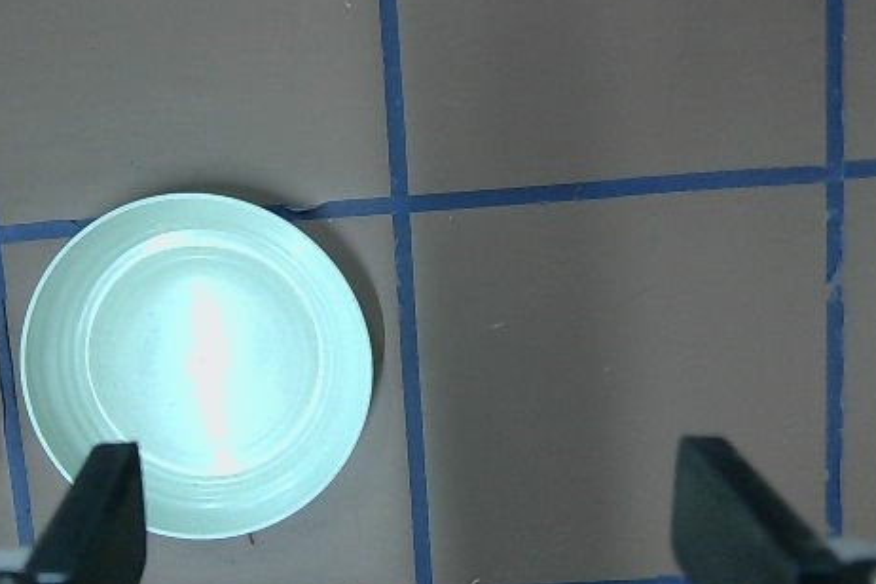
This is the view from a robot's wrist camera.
What lateral correction lines the TCP up with the plate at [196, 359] (meters)?

left: 0.104 meters

Robot, how far forward along the tool axis is the plate from your fingertips (meters)?

approximately 0.338 meters

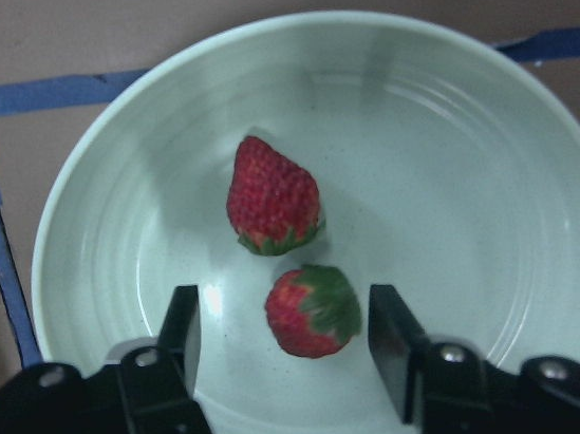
What lateral correction lines the TCP up with the plate at [453, 149] (meters)?

right: 0.056 meters

Robot, how far forward along the tool axis is the plate at [453, 149] from your fingertips (meters)?

approximately 0.018 meters

